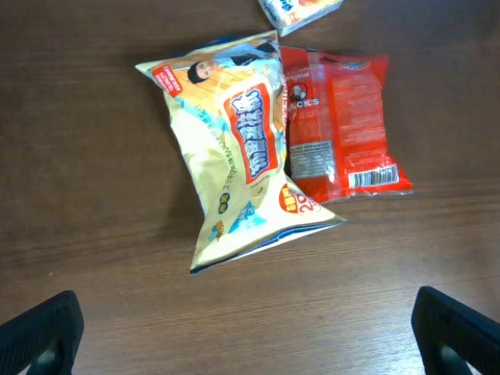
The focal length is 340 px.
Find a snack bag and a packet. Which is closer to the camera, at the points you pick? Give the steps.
Snack bag: pixel (222, 82), depth ≈ 28.4 cm
Packet: pixel (289, 17), depth ≈ 32.7 cm
Compare the depths: 28.4 < 32.7
Closer: snack bag
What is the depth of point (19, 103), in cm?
31.6
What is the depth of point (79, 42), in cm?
32.8
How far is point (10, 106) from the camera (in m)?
0.32
